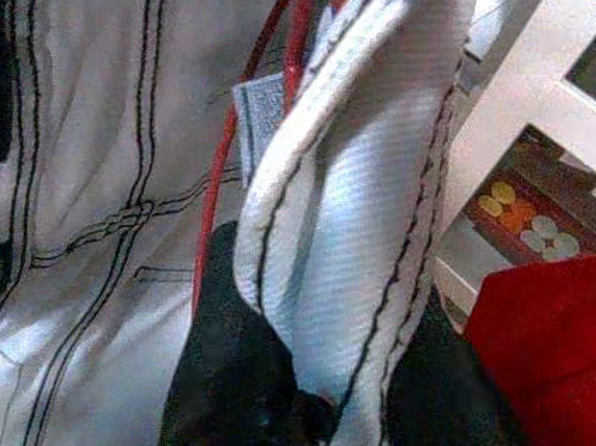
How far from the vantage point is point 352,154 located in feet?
0.189

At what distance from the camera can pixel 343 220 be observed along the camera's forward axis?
0.058 m

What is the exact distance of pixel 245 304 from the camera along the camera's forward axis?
63 millimetres

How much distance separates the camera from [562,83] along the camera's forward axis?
1.918ft

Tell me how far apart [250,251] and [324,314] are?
0.010 meters

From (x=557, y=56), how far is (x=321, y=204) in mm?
586

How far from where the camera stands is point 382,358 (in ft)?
0.197

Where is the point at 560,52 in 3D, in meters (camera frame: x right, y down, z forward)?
(0.254, -0.166, 0.561)

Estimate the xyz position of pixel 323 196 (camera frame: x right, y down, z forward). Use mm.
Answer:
(3, -3, 58)

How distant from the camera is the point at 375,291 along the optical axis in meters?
0.059

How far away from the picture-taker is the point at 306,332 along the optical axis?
0.061 metres

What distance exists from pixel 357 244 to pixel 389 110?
0.046ft

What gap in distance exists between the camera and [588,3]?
51.6cm

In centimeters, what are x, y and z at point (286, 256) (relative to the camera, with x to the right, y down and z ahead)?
(-0.1, 0.4, 6.0)

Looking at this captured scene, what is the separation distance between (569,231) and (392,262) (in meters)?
0.853

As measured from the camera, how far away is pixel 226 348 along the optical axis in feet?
0.202

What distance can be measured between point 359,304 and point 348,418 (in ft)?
0.040
